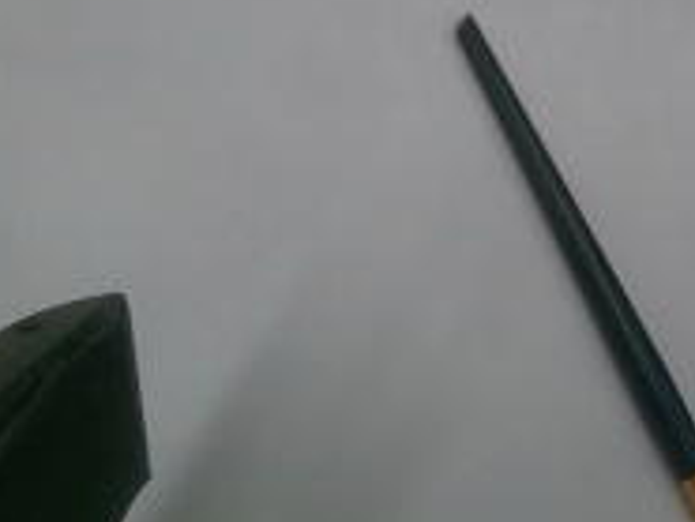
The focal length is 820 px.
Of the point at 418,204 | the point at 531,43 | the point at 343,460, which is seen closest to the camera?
the point at 343,460

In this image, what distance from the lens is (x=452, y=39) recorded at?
0.180 m

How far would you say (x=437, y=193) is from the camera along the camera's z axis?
16.5 centimetres

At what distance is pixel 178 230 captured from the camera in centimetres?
15.4

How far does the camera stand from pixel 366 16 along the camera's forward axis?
179 mm

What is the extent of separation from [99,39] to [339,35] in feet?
0.157

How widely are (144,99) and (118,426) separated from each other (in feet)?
0.302

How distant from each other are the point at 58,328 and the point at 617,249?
12.0 cm

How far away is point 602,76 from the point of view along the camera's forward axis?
0.602ft

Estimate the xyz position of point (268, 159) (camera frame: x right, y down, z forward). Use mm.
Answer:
(-15, -20, 162)

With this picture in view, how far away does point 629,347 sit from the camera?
0.502 ft

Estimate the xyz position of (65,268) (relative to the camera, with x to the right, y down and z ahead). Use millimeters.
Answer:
(-48, 1, 148)

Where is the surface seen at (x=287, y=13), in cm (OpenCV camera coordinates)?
(-1.2, -5.2, 17.6)

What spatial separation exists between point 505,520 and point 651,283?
59 mm

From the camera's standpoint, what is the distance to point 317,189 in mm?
161

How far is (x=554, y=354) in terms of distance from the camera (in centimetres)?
15.6

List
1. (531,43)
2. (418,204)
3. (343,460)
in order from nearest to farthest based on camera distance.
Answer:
1. (343,460)
2. (418,204)
3. (531,43)

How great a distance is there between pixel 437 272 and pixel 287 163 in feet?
0.119

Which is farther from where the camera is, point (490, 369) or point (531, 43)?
point (531, 43)

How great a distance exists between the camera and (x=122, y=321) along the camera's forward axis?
86 millimetres

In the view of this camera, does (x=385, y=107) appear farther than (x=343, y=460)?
Yes

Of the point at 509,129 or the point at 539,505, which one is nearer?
the point at 539,505

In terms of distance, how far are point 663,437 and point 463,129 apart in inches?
2.93
